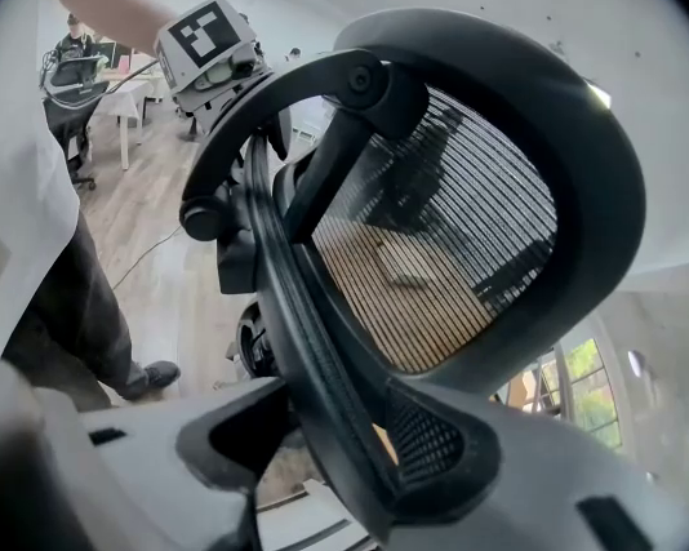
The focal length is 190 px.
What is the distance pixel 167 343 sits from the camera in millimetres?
712

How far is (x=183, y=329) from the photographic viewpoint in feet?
2.632

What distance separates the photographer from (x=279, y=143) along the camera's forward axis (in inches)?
8.97

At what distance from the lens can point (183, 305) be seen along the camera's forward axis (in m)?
0.871

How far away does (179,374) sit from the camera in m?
0.677

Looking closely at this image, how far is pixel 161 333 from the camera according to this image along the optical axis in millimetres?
719

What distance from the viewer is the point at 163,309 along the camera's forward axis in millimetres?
787
